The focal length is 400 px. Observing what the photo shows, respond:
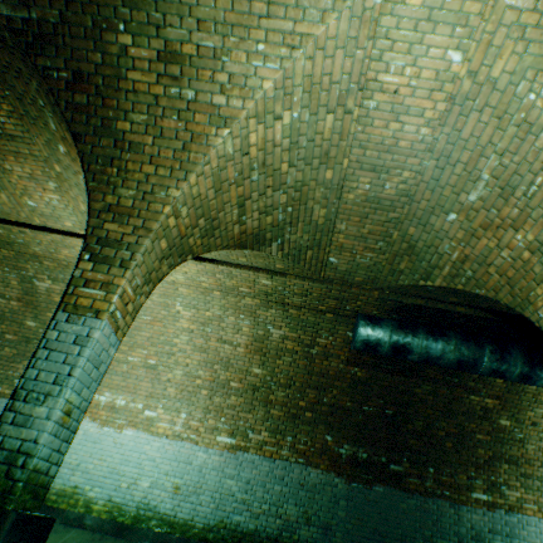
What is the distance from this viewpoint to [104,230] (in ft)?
13.5

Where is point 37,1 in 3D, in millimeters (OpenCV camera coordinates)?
(-2149, -2439, 4109)

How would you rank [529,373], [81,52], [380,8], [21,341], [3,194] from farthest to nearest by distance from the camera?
[21,341] → [3,194] → [529,373] → [81,52] → [380,8]

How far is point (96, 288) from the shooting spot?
12.5ft

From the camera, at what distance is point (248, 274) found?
22.7 feet

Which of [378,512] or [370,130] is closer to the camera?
[370,130]

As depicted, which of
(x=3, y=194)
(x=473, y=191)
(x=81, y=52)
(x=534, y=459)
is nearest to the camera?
(x=81, y=52)

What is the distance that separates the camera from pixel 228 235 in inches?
205

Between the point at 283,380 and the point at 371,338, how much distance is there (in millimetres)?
2566

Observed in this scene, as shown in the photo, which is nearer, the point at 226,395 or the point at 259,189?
the point at 259,189

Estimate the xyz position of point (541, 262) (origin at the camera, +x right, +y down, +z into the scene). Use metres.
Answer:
(2.86, -0.08, 4.21)

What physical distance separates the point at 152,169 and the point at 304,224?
2.21 m

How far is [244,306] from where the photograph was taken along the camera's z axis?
7.82 m

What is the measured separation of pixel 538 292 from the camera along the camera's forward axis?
4317 millimetres

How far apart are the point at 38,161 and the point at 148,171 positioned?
2828 mm

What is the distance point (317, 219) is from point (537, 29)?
293 centimetres

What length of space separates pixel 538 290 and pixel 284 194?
310 cm

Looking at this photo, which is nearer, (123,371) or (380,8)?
(380,8)

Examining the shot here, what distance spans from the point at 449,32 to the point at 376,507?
723 cm

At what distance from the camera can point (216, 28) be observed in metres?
3.90

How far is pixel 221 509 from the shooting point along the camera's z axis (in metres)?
6.95

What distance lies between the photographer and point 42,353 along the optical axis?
3430 millimetres

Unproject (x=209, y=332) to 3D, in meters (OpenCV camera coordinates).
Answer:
(-1.27, 1.29, 8.21)
